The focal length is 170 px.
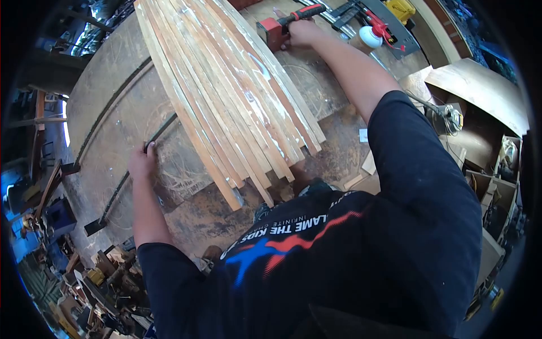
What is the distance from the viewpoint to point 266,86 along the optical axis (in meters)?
0.373

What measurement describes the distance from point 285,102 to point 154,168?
0.467 m

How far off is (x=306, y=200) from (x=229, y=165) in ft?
0.644

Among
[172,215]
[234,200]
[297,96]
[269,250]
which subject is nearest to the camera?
[269,250]

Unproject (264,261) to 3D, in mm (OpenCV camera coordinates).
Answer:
(-4, 126, 233)

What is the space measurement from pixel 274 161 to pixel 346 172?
3.802ft

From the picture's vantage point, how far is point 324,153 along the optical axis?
132.9cm

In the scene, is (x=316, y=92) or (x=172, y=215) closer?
(x=316, y=92)

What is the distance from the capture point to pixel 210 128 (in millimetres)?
393

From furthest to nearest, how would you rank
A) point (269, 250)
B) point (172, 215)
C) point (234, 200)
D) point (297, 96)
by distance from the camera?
1. point (172, 215)
2. point (234, 200)
3. point (297, 96)
4. point (269, 250)

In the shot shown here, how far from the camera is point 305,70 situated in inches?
17.46

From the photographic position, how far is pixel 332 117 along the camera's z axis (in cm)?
124.8

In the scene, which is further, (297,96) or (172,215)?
(172,215)

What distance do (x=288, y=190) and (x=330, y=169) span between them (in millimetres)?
393

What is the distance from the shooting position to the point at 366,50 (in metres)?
0.331

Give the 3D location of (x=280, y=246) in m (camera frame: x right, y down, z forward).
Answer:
(0.022, 0.116, 0.264)

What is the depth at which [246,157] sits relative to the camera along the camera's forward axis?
406mm

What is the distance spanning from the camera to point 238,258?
255mm

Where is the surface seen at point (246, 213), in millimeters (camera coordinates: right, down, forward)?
(-171, 319, 1416)

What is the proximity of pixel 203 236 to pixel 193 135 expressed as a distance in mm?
1371

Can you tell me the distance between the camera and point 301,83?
45.0cm

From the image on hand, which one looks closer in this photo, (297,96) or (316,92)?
(297,96)

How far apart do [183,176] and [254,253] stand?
378 mm
